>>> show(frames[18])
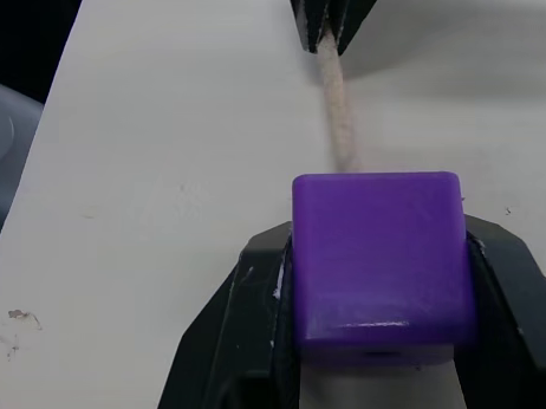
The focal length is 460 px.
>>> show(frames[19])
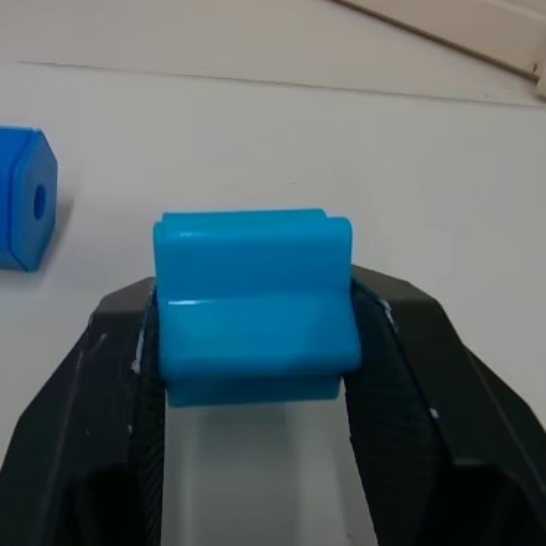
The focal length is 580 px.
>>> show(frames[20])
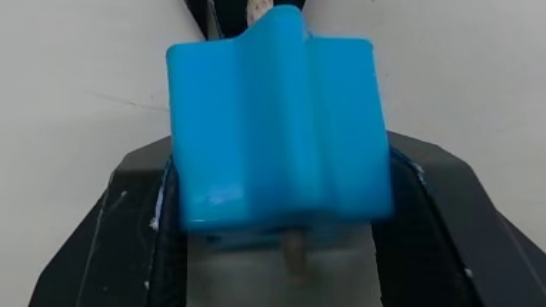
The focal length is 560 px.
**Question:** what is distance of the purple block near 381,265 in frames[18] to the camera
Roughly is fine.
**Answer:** 73 millimetres

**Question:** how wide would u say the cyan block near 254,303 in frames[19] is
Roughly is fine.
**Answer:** 29 millimetres

